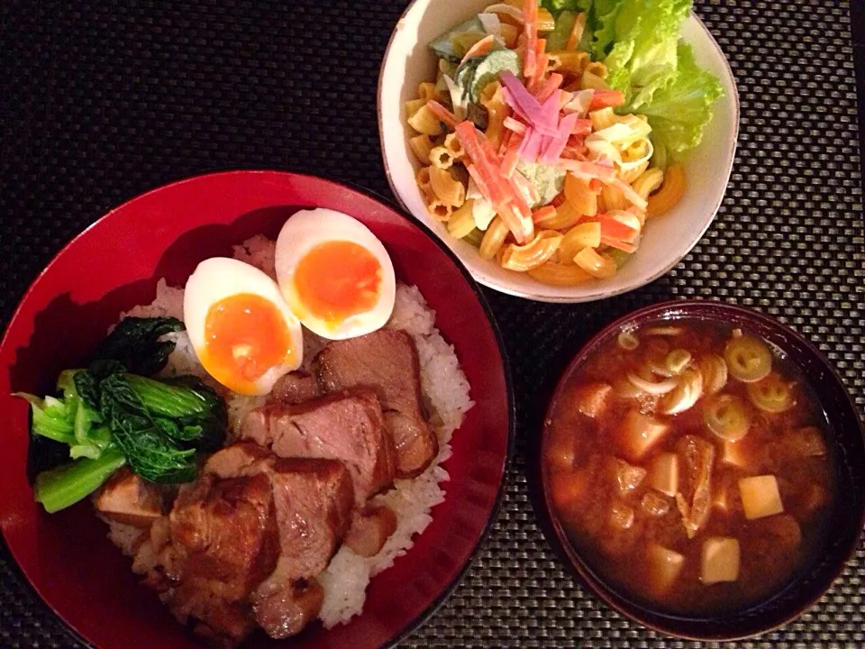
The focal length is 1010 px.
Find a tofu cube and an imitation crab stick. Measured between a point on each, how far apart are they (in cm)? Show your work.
Tofu cube: pixel (663, 567), depth ≈ 38.9 cm
Imitation crab stick: pixel (496, 183), depth ≈ 38.8 cm
Difference across the image ≈ 16.1 cm
Depth difference = 38.9 - 38.8 = 0.1 cm
Straight-line distance = sqrt(difference across the image^2 + depth difference^2) = sqrt(16.1^2 + 0.1^2) = 16.1 cm
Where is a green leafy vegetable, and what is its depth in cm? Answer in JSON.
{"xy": [126, 415], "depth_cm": 36.6}
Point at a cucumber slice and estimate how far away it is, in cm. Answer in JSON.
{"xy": [447, 40], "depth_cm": 40.3}
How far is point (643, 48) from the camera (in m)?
0.391
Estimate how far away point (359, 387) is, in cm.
39.5
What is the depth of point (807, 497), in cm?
39.6
